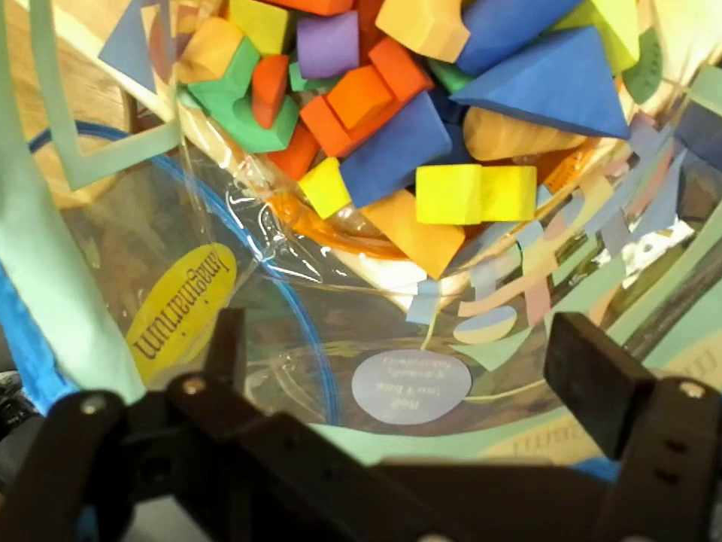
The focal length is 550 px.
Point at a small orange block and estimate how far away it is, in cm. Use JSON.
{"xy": [271, 72], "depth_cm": 36.0}
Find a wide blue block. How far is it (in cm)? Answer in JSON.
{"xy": [505, 23], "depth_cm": 30.2}
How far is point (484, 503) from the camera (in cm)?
8.6
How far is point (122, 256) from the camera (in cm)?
32.0
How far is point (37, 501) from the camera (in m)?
0.082
